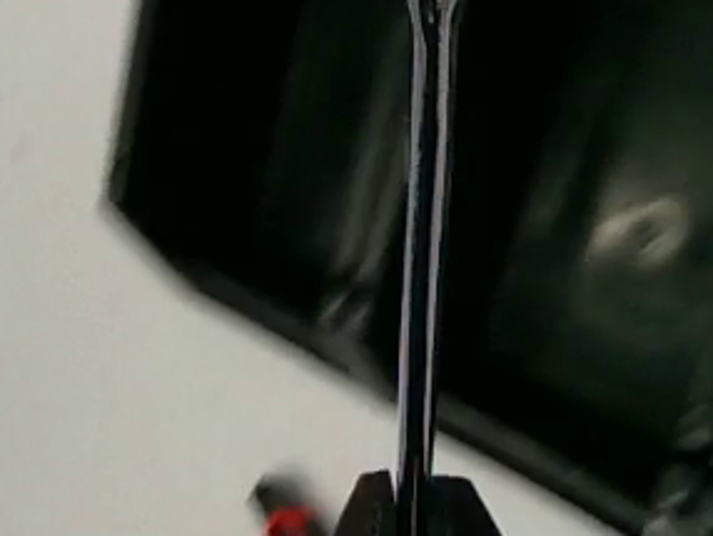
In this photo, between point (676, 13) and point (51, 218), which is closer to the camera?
point (676, 13)

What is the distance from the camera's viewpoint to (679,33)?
312 mm

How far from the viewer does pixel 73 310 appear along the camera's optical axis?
517 millimetres

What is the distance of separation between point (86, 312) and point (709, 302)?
12.68 inches

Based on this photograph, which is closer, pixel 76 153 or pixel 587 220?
pixel 587 220

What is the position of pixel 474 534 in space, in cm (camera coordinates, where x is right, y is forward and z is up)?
(1.4, 11.4, -3.2)

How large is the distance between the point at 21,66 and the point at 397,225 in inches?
12.62

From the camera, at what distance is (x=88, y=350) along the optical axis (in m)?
0.509

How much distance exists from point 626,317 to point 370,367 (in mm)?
89

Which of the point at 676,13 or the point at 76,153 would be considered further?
the point at 76,153

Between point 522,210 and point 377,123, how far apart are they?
6.9cm

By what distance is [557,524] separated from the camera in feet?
1.139

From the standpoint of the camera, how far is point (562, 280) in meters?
0.338

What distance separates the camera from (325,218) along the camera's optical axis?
0.391 metres

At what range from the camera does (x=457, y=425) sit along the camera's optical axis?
0.321 meters

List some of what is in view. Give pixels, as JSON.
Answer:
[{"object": "thin silver wrench", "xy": [425, 118]}]

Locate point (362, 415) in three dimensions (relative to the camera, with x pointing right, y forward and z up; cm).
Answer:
(0.3, 40.1, -6.1)

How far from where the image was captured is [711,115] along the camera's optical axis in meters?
0.306
